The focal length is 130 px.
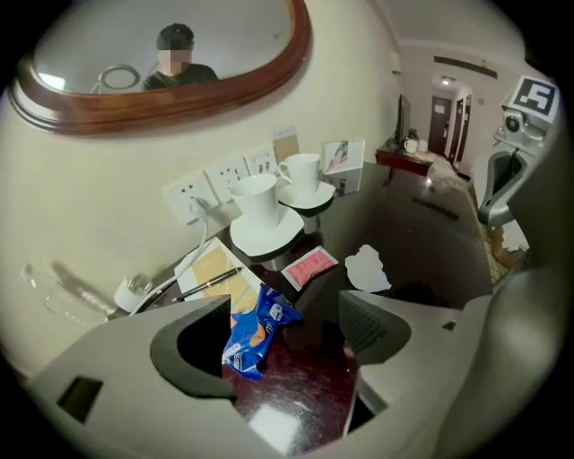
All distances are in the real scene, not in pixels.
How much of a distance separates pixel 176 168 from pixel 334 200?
354 mm

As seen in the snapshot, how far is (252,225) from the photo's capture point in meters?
0.245

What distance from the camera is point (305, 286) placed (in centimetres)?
17.8

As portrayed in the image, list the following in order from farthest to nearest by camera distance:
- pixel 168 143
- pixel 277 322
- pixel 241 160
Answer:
pixel 241 160 > pixel 168 143 > pixel 277 322

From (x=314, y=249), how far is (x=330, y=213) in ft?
0.348

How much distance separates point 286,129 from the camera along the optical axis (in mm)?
341

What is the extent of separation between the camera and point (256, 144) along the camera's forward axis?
30.2cm

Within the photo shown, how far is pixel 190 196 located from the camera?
0.793 feet

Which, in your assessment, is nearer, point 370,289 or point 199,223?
point 370,289

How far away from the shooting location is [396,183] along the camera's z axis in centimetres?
34.7

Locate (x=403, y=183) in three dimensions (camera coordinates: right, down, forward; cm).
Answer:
(38.1, -13.9, 34.2)

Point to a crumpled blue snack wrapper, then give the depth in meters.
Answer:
(255, 327), 0.123 meters

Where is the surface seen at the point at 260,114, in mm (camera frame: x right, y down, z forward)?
(-58, -275, 273)

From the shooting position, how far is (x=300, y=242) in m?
0.240

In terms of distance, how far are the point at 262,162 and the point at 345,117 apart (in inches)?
20.30

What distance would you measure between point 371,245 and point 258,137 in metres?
0.342

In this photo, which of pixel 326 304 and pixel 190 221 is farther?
pixel 190 221

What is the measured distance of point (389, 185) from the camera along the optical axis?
34.4cm

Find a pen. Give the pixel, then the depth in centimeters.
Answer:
[213, 281], 19.7 centimeters
